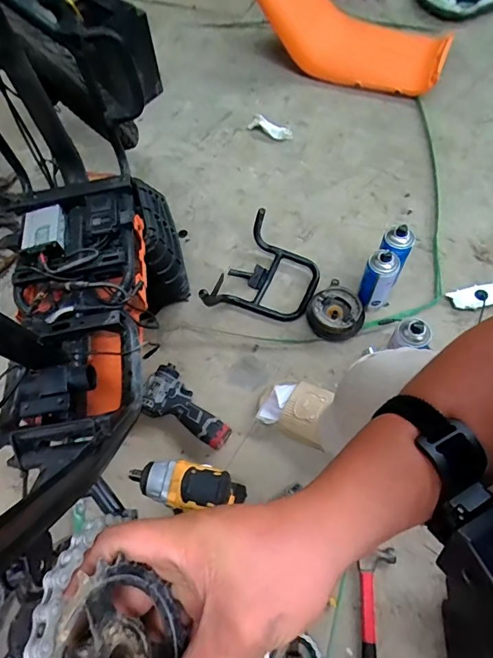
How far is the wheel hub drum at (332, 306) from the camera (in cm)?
95.3
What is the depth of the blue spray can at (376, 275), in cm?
90.5
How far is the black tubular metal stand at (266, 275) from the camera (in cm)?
96.0
